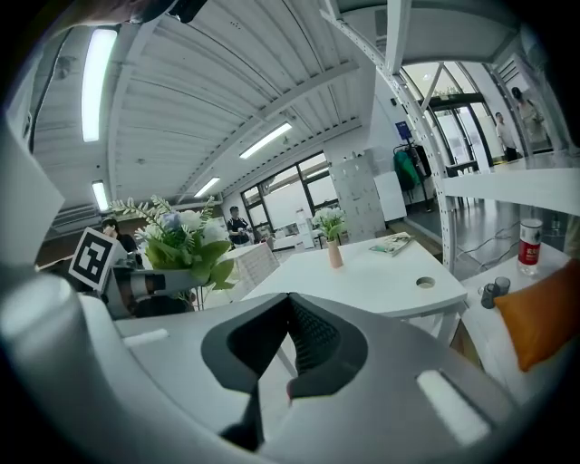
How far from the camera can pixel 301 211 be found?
12.024 ft

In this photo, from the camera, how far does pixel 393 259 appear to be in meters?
0.48

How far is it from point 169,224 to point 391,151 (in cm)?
395.5

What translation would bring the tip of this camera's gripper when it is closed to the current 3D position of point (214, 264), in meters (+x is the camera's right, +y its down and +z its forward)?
(-0.106, 0.001, 0.078)

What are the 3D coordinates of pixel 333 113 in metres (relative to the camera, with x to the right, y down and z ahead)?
(0.924, -2.496, 2.414)

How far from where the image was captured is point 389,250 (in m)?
0.54

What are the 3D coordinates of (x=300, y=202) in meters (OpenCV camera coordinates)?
(0.287, -0.749, 4.012)

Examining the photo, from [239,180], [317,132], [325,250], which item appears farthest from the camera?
[239,180]

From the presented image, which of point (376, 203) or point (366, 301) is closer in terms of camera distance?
point (366, 301)

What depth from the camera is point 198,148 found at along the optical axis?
7.052ft

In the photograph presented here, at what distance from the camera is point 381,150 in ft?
8.77

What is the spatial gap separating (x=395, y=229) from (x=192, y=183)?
483.5cm

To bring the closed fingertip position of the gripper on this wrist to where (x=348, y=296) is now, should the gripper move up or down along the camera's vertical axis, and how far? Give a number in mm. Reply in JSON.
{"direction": "down", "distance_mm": 169}

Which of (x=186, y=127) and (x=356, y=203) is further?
(x=356, y=203)

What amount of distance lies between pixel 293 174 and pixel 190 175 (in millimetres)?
2834

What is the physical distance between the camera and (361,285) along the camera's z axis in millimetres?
424

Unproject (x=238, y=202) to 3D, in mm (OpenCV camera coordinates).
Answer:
(-1863, -906, 4697)

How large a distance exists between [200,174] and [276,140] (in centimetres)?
200.4

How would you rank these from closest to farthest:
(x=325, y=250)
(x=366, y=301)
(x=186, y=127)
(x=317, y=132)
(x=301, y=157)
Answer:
(x=366, y=301) → (x=325, y=250) → (x=186, y=127) → (x=317, y=132) → (x=301, y=157)

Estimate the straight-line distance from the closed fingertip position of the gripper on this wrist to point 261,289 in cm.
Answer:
59.4

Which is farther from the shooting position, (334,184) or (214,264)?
(334,184)

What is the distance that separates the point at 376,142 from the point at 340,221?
3.45 meters

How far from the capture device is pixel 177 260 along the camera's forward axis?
15.8cm

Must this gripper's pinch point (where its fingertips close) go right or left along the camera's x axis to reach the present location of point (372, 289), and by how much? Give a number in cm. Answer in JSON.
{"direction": "right", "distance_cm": 27.0}

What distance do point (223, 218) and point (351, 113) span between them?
17.598 ft

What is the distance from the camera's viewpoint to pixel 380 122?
2.50m

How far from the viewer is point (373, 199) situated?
2755 millimetres
